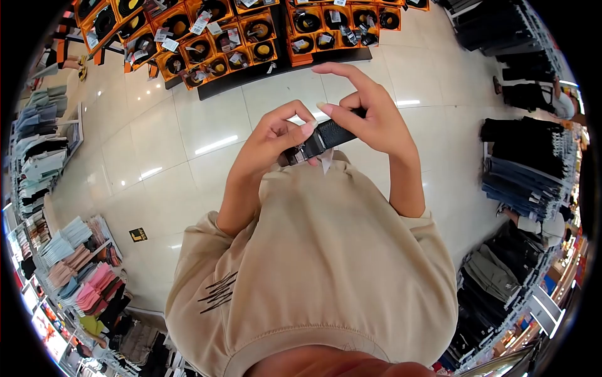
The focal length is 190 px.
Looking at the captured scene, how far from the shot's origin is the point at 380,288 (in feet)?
0.69

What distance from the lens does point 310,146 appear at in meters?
0.26

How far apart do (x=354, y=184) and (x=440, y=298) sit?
334 millimetres

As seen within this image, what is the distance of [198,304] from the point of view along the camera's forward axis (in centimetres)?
19.2

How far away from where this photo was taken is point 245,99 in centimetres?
127.0

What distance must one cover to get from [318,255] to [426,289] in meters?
0.17

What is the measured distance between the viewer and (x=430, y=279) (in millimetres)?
221

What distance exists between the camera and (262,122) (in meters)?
0.24

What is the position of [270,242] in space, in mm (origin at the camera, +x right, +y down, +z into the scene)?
(-39, 69, 266)

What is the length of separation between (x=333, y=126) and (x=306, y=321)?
0.23 meters

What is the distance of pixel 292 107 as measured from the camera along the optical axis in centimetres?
22.8

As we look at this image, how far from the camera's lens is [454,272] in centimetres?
22.9

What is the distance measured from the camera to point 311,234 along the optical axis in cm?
29.6

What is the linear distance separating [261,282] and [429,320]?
228 millimetres

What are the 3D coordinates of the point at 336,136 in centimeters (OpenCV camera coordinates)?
(5.0, -7.4, 24.6)

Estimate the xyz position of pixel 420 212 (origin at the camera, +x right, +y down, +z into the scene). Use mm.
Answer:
(236, 38, 322)

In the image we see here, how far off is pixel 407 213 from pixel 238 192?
0.30 metres
